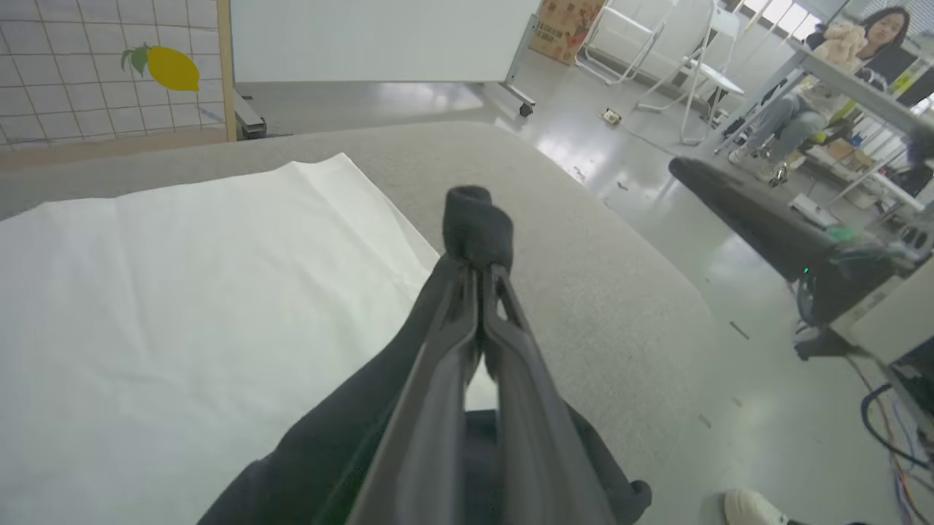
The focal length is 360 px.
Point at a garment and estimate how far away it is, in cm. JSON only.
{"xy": [789, 114], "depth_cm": 234.9}
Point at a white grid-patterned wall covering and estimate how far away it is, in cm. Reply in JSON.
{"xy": [76, 99], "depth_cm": 55.8}
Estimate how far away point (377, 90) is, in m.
1.24
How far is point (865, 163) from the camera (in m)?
2.46
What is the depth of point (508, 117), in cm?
149.5
